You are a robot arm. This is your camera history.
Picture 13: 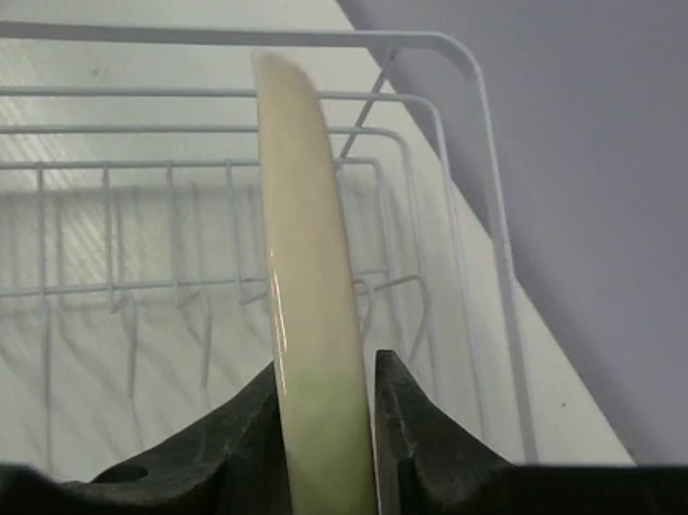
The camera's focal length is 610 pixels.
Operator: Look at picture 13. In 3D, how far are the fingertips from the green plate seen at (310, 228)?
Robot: Approximately 1.9 inches.
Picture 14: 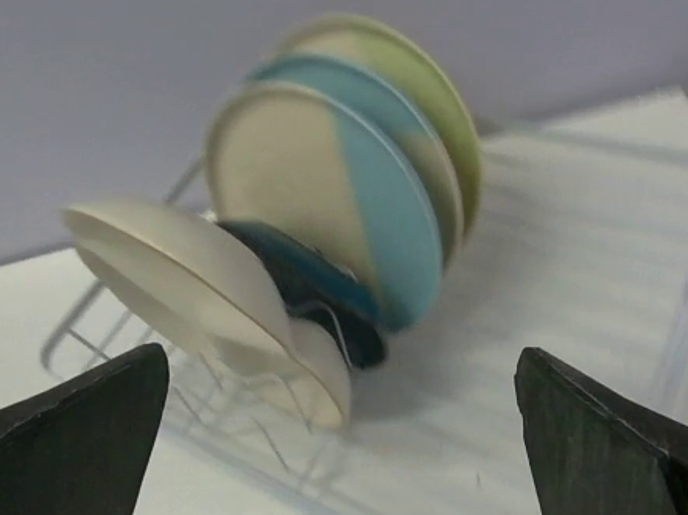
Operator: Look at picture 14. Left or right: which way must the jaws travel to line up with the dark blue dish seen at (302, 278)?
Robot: From what I can see, left.
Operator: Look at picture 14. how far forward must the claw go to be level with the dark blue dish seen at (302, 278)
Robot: It's 7.5 inches.
